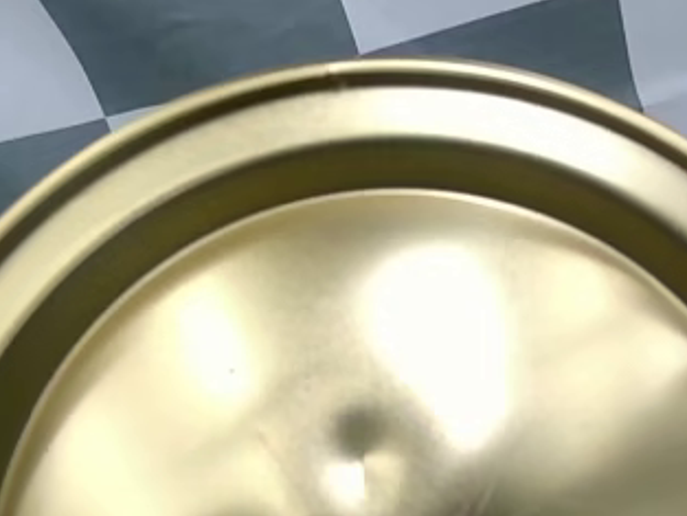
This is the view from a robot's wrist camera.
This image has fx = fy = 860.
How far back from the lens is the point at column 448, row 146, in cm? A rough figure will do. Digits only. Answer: 15
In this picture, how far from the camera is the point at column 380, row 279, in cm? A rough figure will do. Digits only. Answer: 15
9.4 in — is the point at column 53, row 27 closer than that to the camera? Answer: No
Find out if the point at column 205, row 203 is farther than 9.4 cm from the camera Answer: Yes
